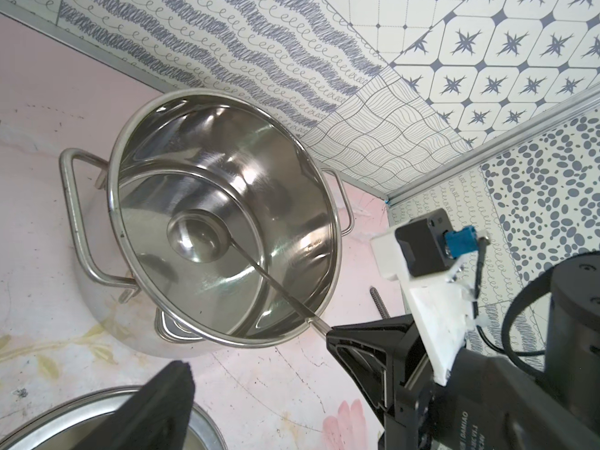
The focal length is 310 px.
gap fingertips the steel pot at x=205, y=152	408 mm
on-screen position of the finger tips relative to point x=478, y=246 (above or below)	below
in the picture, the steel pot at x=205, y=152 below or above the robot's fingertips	above
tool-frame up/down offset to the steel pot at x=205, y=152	48 mm down
